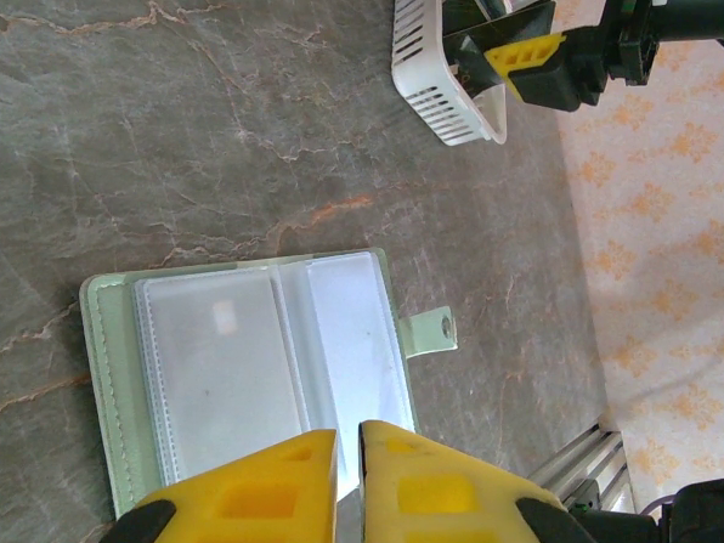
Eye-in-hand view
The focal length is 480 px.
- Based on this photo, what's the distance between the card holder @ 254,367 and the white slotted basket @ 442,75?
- I'd say 214 millimetres.
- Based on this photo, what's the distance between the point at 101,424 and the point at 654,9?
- I'd say 329 millimetres.
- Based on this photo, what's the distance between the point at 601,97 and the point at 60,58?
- I'd say 794 millimetres.
